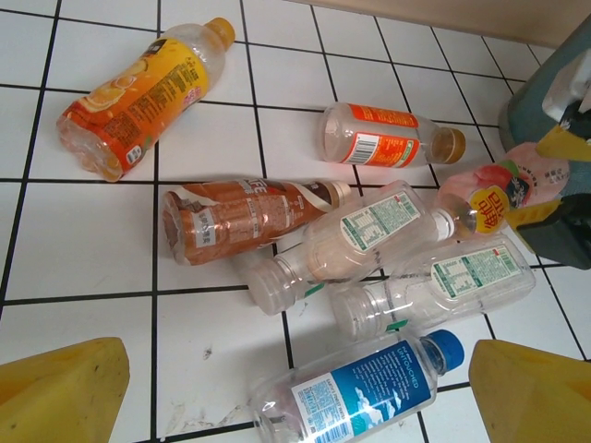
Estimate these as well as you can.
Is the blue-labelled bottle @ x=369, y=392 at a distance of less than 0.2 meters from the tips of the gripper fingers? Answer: yes
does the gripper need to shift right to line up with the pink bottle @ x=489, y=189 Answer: yes
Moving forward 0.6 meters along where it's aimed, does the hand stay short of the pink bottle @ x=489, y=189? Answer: no
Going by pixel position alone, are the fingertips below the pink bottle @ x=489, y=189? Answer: yes
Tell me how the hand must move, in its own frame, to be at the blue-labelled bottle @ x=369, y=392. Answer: right by 0.047 meters, then down by 0.128 meters, then forward by 0.091 meters
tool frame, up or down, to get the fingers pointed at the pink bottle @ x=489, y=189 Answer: down
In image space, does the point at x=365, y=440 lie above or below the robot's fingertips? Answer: below
